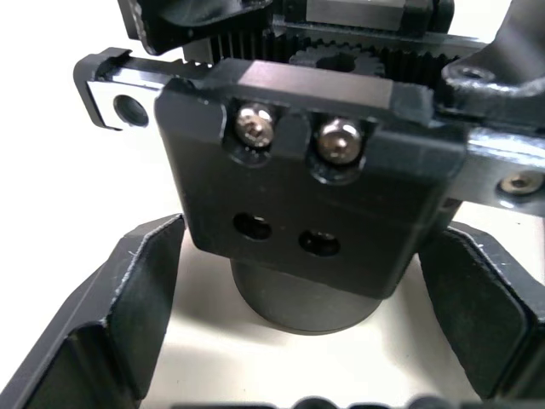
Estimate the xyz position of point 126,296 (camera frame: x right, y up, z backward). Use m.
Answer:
(-0.027, -0.018, -0.062)

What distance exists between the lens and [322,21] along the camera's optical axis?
63 mm

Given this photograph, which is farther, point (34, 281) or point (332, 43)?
point (34, 281)

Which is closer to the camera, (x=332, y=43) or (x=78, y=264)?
(x=332, y=43)

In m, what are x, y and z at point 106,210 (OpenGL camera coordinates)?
(-0.056, -0.004, -0.114)

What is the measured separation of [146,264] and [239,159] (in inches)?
1.38

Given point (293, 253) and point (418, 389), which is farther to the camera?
point (418, 389)

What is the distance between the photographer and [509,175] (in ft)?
0.16

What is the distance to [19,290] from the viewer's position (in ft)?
0.31

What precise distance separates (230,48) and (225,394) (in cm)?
7.6

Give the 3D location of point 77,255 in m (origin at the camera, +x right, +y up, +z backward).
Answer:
(-0.059, -0.017, -0.102)

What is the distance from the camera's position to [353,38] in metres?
0.06

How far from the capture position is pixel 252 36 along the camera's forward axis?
0.210 ft

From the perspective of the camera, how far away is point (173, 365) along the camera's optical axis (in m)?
0.08

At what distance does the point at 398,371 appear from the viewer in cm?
8.1

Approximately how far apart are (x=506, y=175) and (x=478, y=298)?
0.101 feet

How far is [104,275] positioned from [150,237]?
14 millimetres

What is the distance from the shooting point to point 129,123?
6.4 cm

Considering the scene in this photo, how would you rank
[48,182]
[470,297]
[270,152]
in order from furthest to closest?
[48,182]
[470,297]
[270,152]

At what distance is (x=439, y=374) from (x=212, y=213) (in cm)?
6.8

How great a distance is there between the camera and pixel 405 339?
8.6cm

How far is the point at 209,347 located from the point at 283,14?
0.255 ft

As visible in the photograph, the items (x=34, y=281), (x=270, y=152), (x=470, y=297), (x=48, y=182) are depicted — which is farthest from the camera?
(x=48, y=182)
